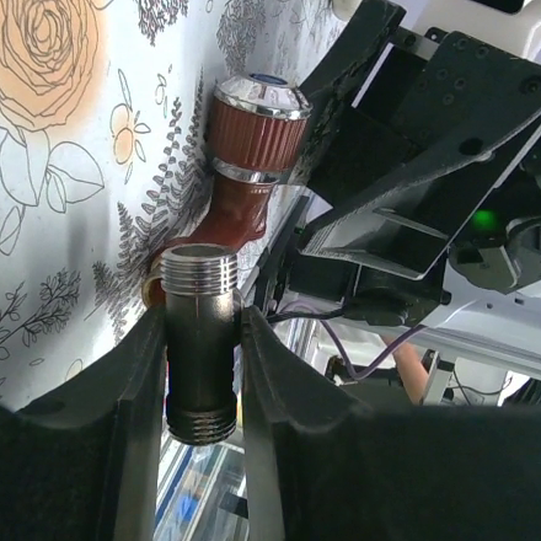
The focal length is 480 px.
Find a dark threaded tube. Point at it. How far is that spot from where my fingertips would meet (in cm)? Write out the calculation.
Where the fingertips would meet: at (202, 314), depth ≈ 14.9 cm
Dark threaded tube: at (199, 272), depth ≈ 11.6 cm
Forward = object depth − fingertip depth = 11.6 − 14.9 = -3.3 cm
Right of the fingertips ≈ 0.0 cm
Down from the fingertips ≈ -1.4 cm
Distance = √(forward² + right² + down²) = √((-3.3)² + 0.0² + (-1.4)²) = 3.6 cm
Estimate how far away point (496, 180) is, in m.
0.20
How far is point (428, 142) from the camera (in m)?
0.23
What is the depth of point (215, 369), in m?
0.12
